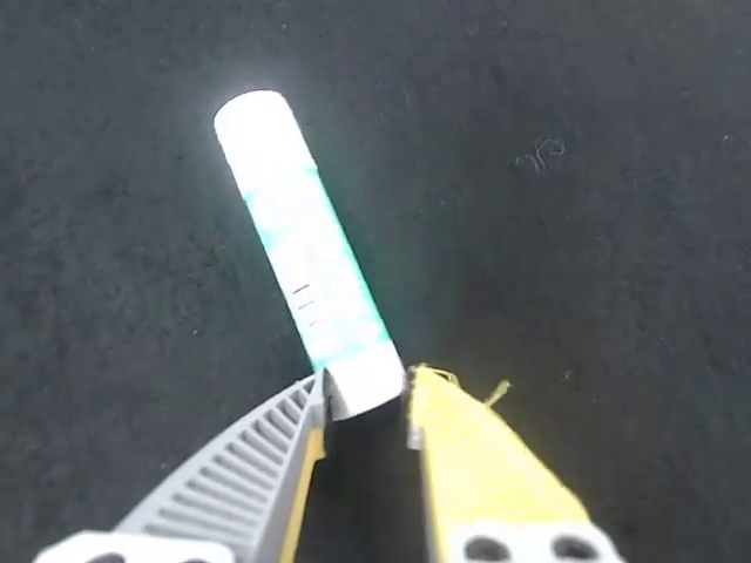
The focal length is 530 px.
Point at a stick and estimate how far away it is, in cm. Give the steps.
Position in the image: (304, 246)
Edges: (240, 95), (375, 406)
Apparent size = √((375 − 240)² + (406 − 95)²) = 339 px
Real size ≈ 9.3 cm
Distance from the camera = focal length × real size / apparent size = 530 × 9.3 / 339 = 14.5 cm
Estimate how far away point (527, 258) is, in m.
0.168
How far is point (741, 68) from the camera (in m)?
0.194
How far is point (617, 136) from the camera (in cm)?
18.0
